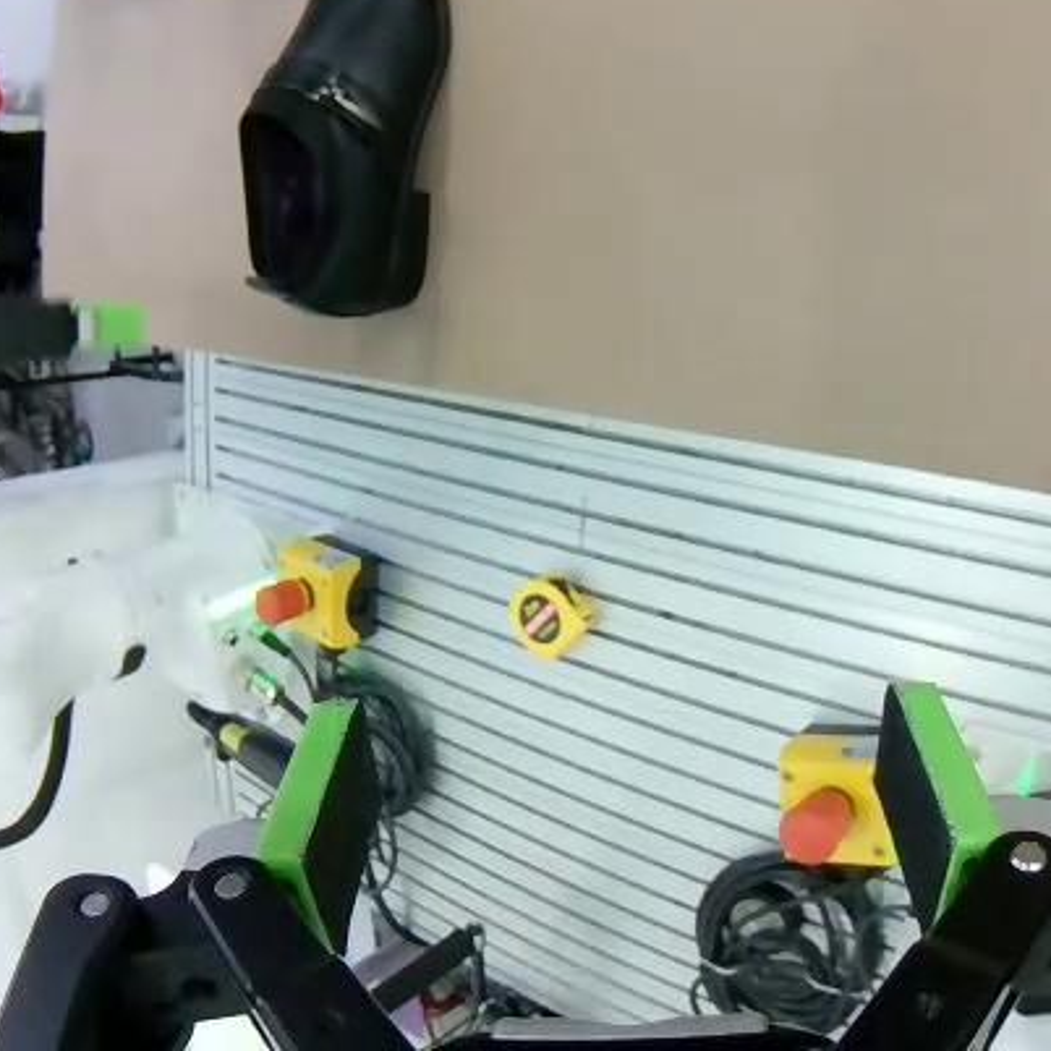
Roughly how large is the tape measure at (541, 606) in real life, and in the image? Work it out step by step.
Real size: about 5.6 cm
Opposite edges: (521, 586), (573, 638)
Size in pixels = sqrt((573 - 521)^2 + (638 - 586)^2) = 74 px
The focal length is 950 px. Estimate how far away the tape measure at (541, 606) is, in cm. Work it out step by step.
Distance from the camera = focal length * real size / size in pixels = 950 * 5.6 / 74 = 71.9 cm
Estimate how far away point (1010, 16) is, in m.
0.361
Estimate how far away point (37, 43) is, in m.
2.800
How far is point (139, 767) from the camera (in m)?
1.920
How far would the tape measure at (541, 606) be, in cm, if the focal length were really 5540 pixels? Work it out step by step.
Distance from the camera = focal length * real size / size in pixels = 5540 * 5.6 / 74 = 419.2 cm
